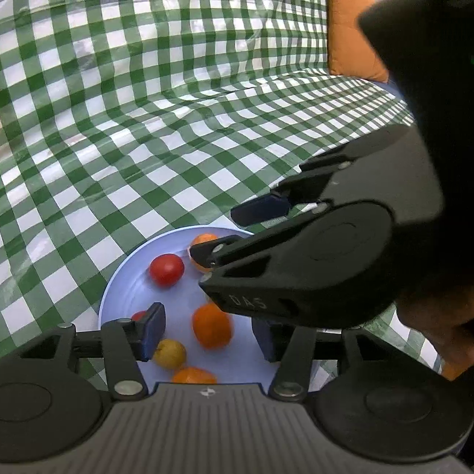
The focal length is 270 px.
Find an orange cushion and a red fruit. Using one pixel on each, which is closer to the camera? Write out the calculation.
Orange cushion: pixel (352, 56), depth ~ 75.2 cm
Red fruit: pixel (165, 270), depth ~ 25.2 cm
Comparison: 25.2 < 75.2
Answer: red fruit
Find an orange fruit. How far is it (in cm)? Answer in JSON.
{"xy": [190, 374], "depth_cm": 18.7}
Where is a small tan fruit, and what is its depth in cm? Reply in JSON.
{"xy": [169, 356], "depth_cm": 20.3}
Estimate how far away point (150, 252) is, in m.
0.266
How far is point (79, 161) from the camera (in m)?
0.360
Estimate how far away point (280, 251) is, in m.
0.098
